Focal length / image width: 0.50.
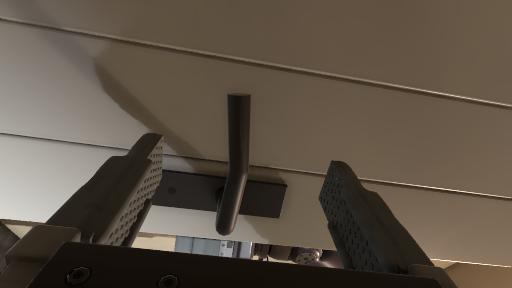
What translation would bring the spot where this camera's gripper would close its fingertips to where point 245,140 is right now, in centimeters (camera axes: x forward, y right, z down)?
(3.0, -0.2, -1.7)

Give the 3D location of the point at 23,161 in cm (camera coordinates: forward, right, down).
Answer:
(24.6, -21.9, 1.6)

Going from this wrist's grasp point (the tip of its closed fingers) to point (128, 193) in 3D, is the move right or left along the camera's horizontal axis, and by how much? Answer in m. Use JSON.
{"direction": "left", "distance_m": 0.040}

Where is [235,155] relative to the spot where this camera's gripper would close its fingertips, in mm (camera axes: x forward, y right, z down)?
(32, -9, -6)

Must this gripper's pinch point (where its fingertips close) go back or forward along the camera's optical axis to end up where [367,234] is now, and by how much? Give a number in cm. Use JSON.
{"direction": "back", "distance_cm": 5.2}

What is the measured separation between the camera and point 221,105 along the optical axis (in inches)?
9.27

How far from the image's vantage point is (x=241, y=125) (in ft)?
0.587

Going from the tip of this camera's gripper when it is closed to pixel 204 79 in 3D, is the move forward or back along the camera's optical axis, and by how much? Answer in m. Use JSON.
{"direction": "forward", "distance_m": 0.073}

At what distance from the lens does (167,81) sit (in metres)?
0.225

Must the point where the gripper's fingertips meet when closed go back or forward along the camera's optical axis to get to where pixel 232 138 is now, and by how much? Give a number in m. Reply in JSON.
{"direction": "forward", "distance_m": 0.030}

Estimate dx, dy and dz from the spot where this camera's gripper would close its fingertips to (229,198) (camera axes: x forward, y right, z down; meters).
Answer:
(0.044, -0.014, 0.027)

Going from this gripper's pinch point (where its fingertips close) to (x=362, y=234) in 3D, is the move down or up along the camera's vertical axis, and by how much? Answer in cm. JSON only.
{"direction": "down", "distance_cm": 2.3}

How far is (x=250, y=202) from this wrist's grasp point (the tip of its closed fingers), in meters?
0.126

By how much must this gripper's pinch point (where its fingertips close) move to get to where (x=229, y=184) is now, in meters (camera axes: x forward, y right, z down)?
(0.041, -0.014, 0.016)

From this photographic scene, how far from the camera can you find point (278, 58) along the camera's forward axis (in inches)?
8.77

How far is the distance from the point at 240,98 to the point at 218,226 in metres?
0.105

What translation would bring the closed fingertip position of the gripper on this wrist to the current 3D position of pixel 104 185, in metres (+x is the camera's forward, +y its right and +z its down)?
(-0.059, -0.049, 0.000)

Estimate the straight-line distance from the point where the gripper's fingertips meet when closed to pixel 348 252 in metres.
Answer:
0.068
